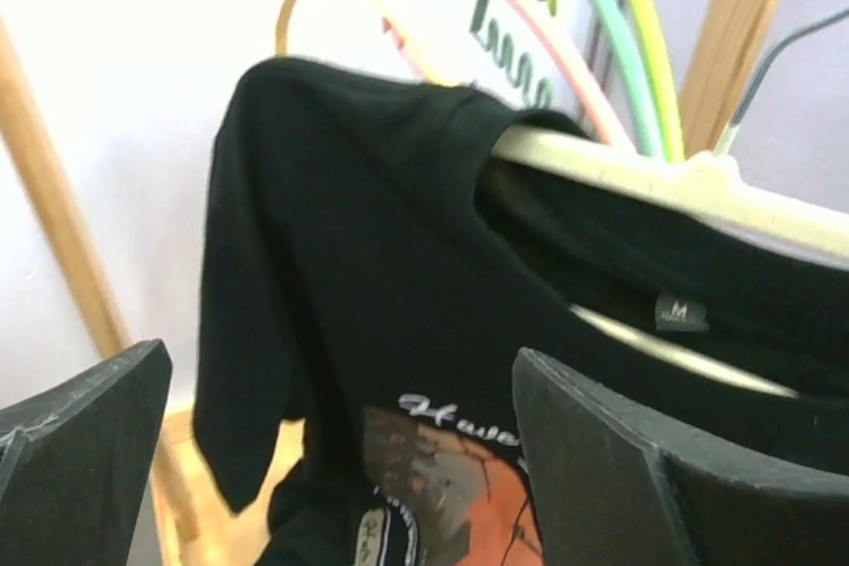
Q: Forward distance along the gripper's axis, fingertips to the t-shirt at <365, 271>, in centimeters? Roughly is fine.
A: That'd be 10 cm.
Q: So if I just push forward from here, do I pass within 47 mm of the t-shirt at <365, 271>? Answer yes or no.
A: No
